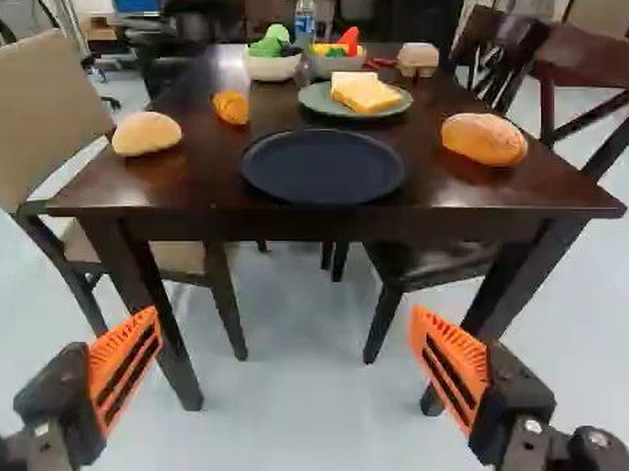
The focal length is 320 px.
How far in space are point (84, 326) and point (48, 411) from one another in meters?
1.205

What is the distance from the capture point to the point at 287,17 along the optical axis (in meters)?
1.288

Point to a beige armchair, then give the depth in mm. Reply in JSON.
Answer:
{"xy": [20, 120], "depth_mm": 667}

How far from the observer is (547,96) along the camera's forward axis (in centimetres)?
89.5

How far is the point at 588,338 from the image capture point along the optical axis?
1091mm

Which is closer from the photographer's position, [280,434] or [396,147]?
[396,147]

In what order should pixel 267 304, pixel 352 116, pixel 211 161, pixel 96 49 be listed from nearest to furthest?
pixel 211 161 < pixel 352 116 < pixel 267 304 < pixel 96 49

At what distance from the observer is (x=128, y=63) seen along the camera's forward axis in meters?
3.807

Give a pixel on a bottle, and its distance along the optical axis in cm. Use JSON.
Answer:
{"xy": [305, 20], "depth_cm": 94.7}

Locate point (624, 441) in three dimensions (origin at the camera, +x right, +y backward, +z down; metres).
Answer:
(0.810, -0.854, 0.540)

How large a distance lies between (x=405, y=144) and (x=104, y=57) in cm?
454.8

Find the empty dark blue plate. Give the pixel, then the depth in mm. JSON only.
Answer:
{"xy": [324, 168], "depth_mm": 503}

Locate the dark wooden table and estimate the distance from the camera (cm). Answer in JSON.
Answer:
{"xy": [199, 181], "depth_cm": 46.2}

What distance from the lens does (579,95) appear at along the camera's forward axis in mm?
3309

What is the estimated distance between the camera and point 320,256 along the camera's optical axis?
1375 mm

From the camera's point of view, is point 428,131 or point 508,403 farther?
point 428,131

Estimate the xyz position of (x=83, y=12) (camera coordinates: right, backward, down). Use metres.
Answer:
(-2.300, -3.043, -2.226)

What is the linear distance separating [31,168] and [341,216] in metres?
0.742

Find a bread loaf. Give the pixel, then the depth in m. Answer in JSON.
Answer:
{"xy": [484, 140], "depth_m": 0.524}

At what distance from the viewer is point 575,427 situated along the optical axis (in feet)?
2.874

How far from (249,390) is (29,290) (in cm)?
97.7

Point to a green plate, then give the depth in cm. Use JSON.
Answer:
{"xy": [319, 100], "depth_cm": 75.9}

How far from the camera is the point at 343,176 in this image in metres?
0.485
